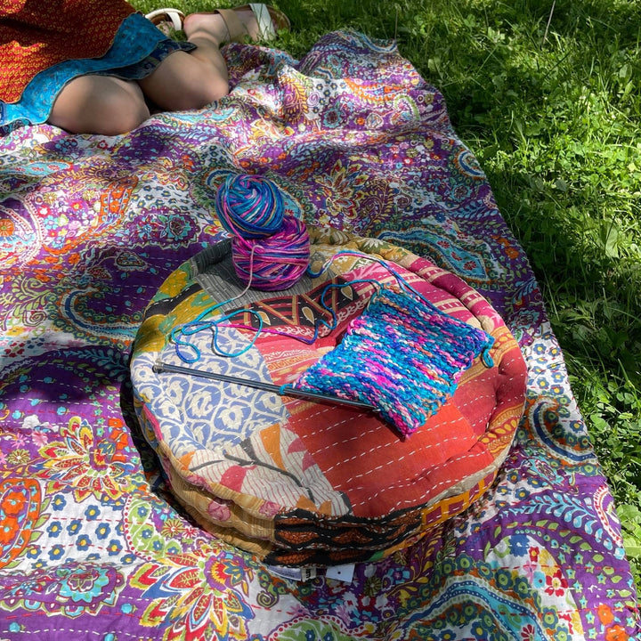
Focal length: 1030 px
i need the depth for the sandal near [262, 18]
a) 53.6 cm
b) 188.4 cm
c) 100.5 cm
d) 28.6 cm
b
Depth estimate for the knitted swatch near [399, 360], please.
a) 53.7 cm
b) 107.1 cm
b
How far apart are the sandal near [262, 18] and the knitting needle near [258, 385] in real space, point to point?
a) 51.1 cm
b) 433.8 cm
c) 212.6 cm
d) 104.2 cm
d
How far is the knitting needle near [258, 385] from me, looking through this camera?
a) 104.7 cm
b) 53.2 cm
a
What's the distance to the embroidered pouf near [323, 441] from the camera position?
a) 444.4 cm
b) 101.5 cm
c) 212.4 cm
b
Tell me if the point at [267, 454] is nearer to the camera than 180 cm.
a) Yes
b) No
a
